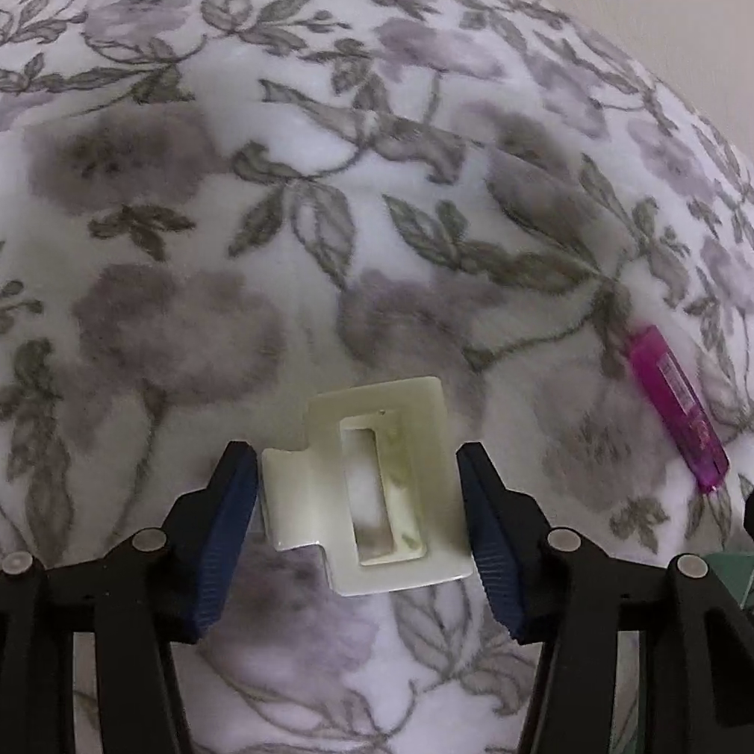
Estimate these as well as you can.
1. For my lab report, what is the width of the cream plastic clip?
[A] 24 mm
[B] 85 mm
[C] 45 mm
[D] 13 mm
C
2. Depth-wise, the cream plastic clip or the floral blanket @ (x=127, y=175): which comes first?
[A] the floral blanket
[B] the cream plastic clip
B
